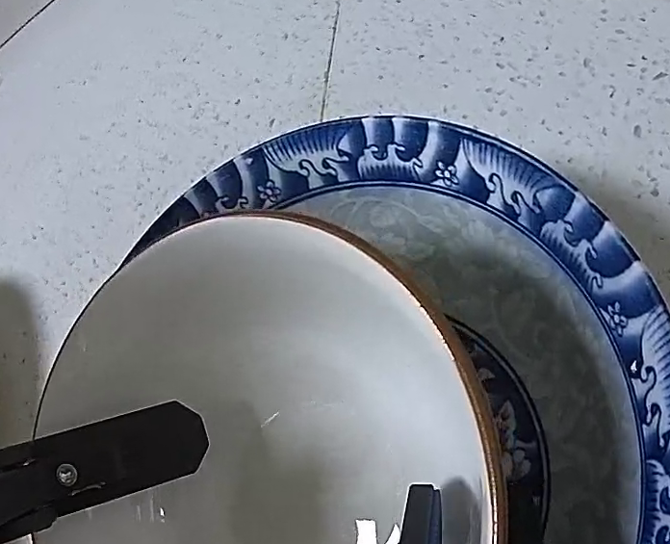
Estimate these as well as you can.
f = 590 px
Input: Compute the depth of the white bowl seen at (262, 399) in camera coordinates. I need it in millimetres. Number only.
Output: 152
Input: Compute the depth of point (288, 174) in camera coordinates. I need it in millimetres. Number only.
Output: 154
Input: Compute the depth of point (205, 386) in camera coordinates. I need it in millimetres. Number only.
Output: 154
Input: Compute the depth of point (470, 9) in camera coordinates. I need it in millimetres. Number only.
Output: 221
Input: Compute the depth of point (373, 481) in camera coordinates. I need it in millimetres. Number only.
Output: 132
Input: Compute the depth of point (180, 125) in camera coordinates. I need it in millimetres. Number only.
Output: 285
